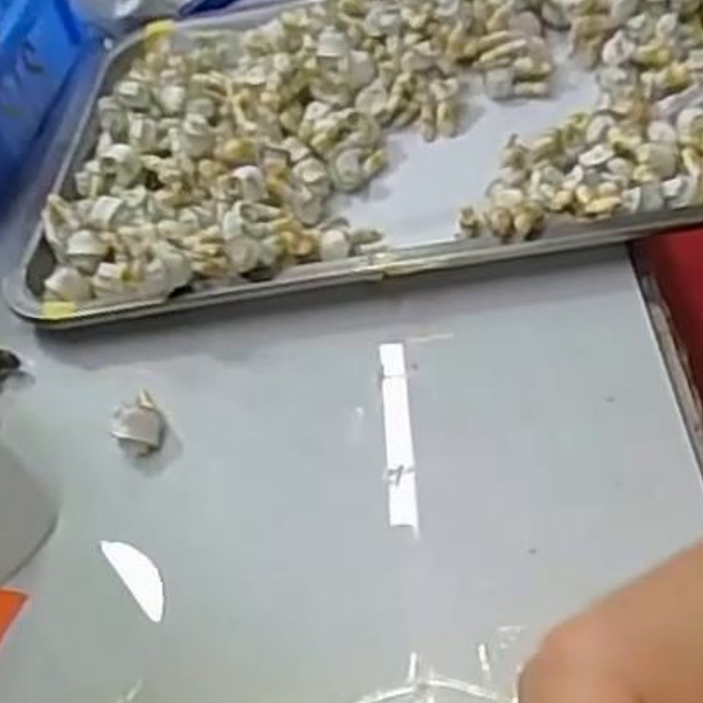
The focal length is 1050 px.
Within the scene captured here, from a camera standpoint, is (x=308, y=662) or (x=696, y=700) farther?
(x=308, y=662)

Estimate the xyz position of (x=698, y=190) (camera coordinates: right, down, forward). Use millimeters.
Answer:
(142, -66, 425)

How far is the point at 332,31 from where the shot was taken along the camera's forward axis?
56.1 cm

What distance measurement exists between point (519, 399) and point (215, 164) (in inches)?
7.88

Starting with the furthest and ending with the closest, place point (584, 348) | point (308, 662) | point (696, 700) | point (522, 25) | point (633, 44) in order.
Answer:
point (522, 25), point (633, 44), point (584, 348), point (308, 662), point (696, 700)

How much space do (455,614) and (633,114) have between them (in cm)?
24.9

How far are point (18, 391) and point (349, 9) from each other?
0.909 ft

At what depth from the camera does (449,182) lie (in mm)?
500

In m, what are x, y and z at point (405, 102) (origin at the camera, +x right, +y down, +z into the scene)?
(0.027, -0.123, 0.533)

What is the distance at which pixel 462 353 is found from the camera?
411 millimetres

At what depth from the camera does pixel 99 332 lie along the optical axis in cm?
46.9

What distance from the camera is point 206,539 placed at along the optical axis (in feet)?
1.236

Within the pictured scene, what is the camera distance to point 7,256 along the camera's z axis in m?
0.548

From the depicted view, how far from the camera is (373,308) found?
0.442 meters

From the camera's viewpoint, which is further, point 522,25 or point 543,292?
point 522,25

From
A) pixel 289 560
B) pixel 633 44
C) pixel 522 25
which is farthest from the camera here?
pixel 522 25

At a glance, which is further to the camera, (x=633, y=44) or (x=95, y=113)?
(x=95, y=113)

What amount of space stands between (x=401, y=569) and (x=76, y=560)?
126 mm

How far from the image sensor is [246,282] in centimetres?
44.3

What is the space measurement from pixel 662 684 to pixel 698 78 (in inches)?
14.01

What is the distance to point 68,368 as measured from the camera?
0.467 metres

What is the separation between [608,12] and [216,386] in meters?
0.272

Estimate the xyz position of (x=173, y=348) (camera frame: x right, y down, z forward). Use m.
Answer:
(-0.075, -0.001, 0.458)
